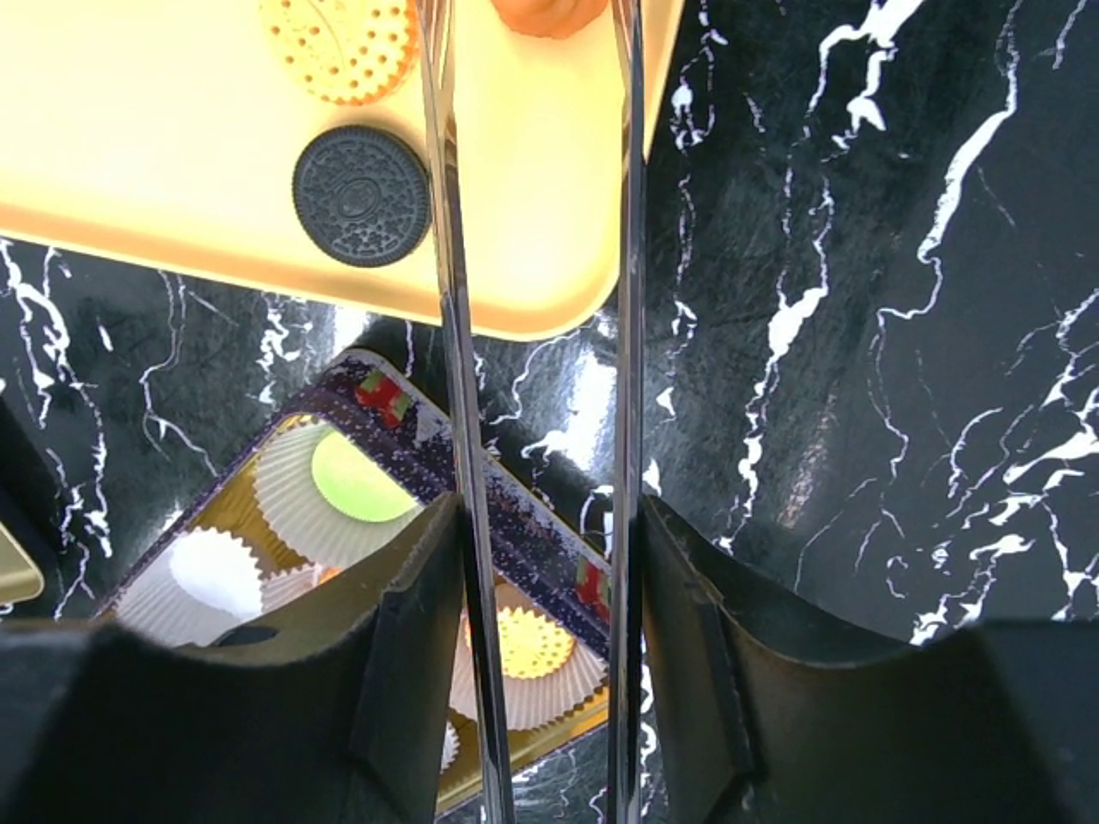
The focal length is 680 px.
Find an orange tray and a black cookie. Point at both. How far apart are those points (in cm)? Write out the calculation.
Orange tray: pixel (158, 121), depth: about 22.5 cm
Black cookie: pixel (361, 181), depth: about 21.6 cm
Gap across the image: about 7.5 cm
Depth gap = 22.5 - 21.6 = 0.9 cm
Distance = sqrt(gap across the image^2 + depth gap^2) = sqrt(7.5^2 + 0.9^2) = 7.6 cm
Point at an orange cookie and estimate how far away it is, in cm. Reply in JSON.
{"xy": [349, 50], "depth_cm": 20.1}
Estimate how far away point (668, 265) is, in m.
0.235
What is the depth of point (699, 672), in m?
0.082
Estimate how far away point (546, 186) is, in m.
0.223
